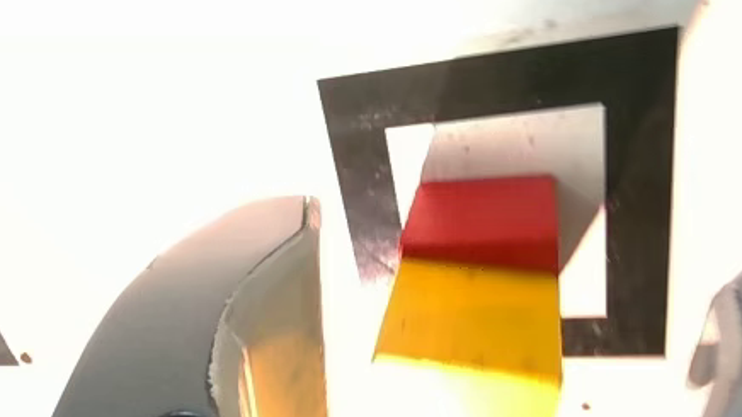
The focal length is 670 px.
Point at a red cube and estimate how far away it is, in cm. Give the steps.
Position in the image: (487, 223)
Edge pixels: (410, 209), (559, 226)
Span in pixels = sqrt((559 - 410)^2 + (226 - 209)^2) = 150 px
Real span: about 4.2 cm
Depth = focal length * real span / span in pixels = 670 * 4.2 / 150 = 18.8 cm
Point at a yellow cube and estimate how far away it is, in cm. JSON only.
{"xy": [473, 341], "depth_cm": 14.6}
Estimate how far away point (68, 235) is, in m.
0.256
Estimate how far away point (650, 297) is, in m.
0.205
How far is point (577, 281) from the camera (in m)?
0.209
